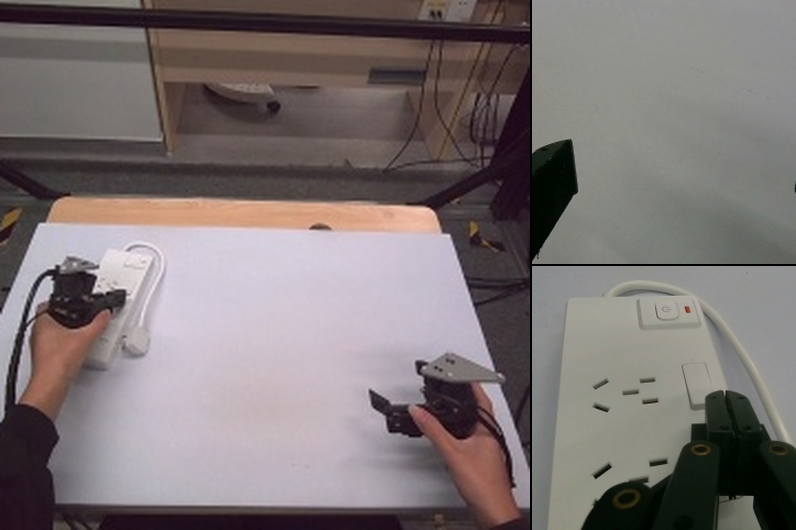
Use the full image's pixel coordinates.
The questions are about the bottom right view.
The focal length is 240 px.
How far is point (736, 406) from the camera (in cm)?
9.1
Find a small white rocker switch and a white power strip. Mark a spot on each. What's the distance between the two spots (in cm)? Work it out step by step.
Small white rocker switch: at (697, 383), depth ≈ 12.7 cm
White power strip: at (632, 402), depth ≈ 11.7 cm
Difference in the image plane ≈ 3.3 cm
Depth difference = 12.7 - 11.7 = 1.0 cm
Distance = √(difference in the image plane² + depth difference²) = √(3.3² + 1.0²) = 3.4 cm
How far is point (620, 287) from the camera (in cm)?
18.6
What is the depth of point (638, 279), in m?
0.21
